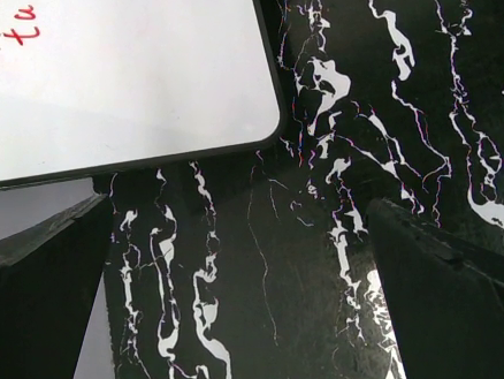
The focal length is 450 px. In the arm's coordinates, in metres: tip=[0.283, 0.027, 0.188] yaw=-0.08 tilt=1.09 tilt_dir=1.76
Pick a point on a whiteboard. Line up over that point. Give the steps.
Whiteboard: at (83, 19)
Spot straight below the gripper: (358, 216)
Gap right in the image ≈ -0.158 m
Gap up in the image ≈ 0.130 m
Image right, in the arm's axes = (cos(yaw), sin(yaw)) = (cos(-0.08), sin(-0.08)) = (0.997, -0.080)
Image up, in the arm's axes = (-sin(yaw), cos(yaw)) = (0.080, 0.997)
Move = gap right × image right + gap up × image up = -0.158 × (0.997, -0.080) + 0.130 × (0.080, 0.997) = (-0.147, 0.142) m
Goal = tip + move = (0.283, 0.027) + (-0.147, 0.142) = (0.136, 0.169) m
Length of the move = √((-0.147)² + 0.142²) = 0.204 m
Lined up before the move (within 0.02 m)? 0.204 ≥ 0.02, so no
